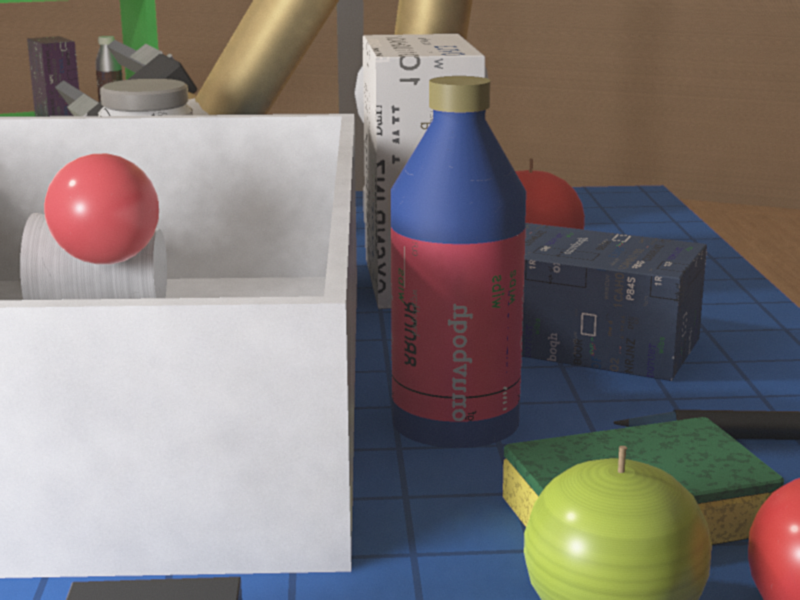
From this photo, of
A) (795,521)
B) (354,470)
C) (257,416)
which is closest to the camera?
(795,521)

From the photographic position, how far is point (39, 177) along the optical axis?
2.791 ft

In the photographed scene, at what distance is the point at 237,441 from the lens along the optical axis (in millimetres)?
491

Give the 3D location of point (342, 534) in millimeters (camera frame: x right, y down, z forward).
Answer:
(-24, 98, 507)

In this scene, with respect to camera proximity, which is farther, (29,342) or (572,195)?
(572,195)

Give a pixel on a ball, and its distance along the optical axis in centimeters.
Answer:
(102, 208), 69.5 centimeters

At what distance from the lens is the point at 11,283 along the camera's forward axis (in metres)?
0.869

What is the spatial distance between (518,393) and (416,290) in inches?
3.30

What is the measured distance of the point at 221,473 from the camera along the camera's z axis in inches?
19.52

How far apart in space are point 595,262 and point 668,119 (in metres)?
3.240

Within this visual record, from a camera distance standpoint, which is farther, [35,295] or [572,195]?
[572,195]

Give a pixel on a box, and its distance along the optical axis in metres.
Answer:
[611,300], 0.704 metres

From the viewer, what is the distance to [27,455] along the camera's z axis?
491 mm

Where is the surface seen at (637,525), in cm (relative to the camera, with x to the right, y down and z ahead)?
(8.5, 8.1, 43.6)

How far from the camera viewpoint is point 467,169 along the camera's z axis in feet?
1.918

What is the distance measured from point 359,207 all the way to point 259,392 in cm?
60.4

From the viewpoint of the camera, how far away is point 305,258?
875 mm

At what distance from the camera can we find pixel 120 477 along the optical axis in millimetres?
495

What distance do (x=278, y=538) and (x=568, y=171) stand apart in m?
3.576
